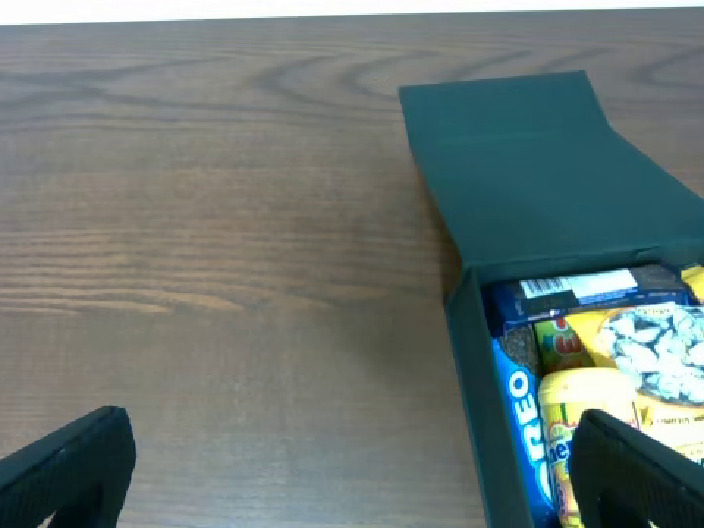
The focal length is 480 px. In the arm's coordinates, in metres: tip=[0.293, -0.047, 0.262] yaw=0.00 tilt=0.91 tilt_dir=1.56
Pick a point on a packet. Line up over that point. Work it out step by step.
Packet: pixel (665, 342)
Spot straight below the gripper: (341, 478)
Gap right in the image ≈ 0.218 m
Gap up in the image ≈ 0.082 m
Image right, in the arm's axes = (cos(yaw), sin(yaw)) = (cos(0.00), sin(0.00)) = (1.000, 0.000)
Image up, in the arm's axes = (-sin(yaw), cos(yaw)) = (0.000, 1.000)
Move = gap right × image right + gap up × image up = 0.218 × (1.000, 0.000) + 0.082 × (0.000, 1.000) = (0.218, 0.082) m
New position = tip + move = (0.293, -0.047) + (0.218, 0.082) = (0.511, 0.035) m
Distance to move = √(0.218² + 0.082²) = 0.233 m
Lined up to begin with (within 0.02 m)? 0.233 ≥ 0.02, so no
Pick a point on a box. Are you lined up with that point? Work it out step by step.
Box: pixel (561, 206)
Spot straight below the gripper: (341, 478)
Gap right in the image ≈ 0.169 m
Gap up in the image ≈ 0.192 m
Image right, in the arm's axes = (cos(yaw), sin(yaw)) = (cos(0.00), sin(0.00)) = (1.000, 0.000)
Image up, in the arm's axes = (-sin(yaw), cos(yaw)) = (0.000, 1.000)
Move = gap right × image right + gap up × image up = 0.169 × (1.000, 0.000) + 0.192 × (0.000, 1.000) = (0.169, 0.192) m
New position = tip + move = (0.293, -0.047) + (0.169, 0.192) = (0.462, 0.145) m
Distance to move = √(0.169² + 0.192²) = 0.256 m
Lined up (within 0.02 m)? 0.256 ≥ 0.02, so no
